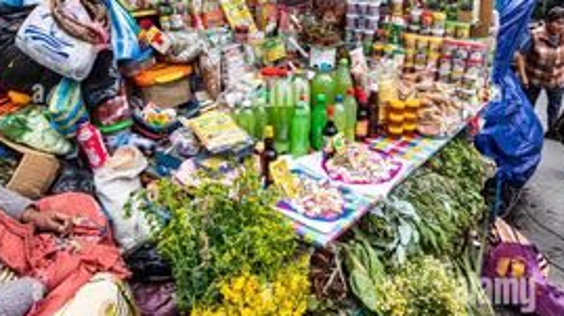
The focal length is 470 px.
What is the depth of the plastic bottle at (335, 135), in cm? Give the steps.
Endpoints: (334, 105), (332, 158)
Real size: about 33.2 cm
Size in pixels = sqrt((334 - 332)^2 + (158 - 105)^2) = 53 px
Depth = focal length * real size / size in pixels = 470 * 33.2 / 53 = 294.4 cm
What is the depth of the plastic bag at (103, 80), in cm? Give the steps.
Endpoints: (102, 50), (101, 105)
Real size: about 32.9 cm
Size in pixels = sqrt((102 - 101)^2 + (105 - 50)^2) = 55 px
Depth = focal length * real size / size in pixels = 470 * 32.9 / 55 = 281.1 cm
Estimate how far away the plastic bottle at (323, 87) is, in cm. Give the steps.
Endpoints: (324, 65), (326, 103)
Real size: about 27.1 cm
Size in pixels = sqrt((326 - 324)^2 + (103 - 65)^2) = 38 px
Depth = focal length * real size / size in pixels = 470 * 27.1 / 38 = 335.2 cm
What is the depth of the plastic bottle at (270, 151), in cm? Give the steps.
Endpoints: (271, 125), (266, 186)
Real size: about 37.4 cm
Size in pixels = sqrt((271 - 266)^2 + (186 - 125)^2) = 61 px
Depth = focal length * real size / size in pixels = 470 * 37.4 / 61 = 288.2 cm
